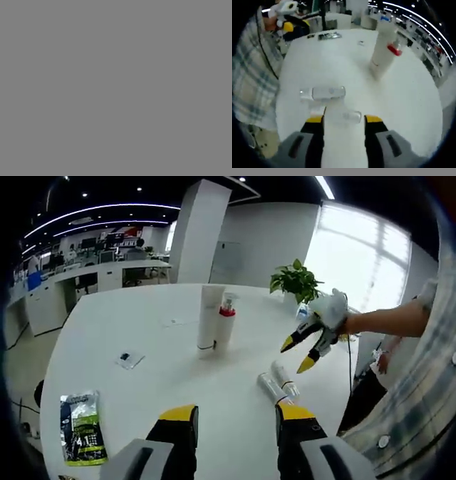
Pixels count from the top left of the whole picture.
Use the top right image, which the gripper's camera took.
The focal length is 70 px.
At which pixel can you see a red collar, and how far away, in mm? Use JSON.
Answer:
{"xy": [393, 49], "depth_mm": 133}

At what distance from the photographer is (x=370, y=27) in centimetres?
261.9

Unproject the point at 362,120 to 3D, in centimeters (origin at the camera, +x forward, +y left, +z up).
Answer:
(16.9, -4.7, -9.5)

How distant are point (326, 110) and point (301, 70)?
18.0 centimetres

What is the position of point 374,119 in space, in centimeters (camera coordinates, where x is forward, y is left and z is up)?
(8.9, -4.4, -5.2)

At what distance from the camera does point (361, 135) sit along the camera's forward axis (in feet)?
0.49

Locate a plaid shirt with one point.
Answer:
(253, 76)

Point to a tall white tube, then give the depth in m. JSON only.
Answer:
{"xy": [381, 45], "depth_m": 0.168}

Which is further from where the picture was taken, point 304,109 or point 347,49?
point 347,49

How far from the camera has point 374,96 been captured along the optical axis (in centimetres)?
20.5

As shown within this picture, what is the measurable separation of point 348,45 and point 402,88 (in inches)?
12.86

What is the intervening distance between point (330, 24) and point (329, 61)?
2.15m

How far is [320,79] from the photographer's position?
0.23m

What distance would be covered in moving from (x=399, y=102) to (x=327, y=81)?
10.15 inches

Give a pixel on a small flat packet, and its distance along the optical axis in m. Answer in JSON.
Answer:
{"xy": [361, 42], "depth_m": 0.374}

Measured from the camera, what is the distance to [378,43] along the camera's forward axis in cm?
17.9

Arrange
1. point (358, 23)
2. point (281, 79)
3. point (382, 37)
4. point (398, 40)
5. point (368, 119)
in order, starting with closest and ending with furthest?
point (368, 119)
point (398, 40)
point (382, 37)
point (281, 79)
point (358, 23)

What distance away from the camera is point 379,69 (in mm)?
206

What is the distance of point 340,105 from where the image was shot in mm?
187

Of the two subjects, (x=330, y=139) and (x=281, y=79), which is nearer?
(x=330, y=139)

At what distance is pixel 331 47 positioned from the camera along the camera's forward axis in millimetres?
329
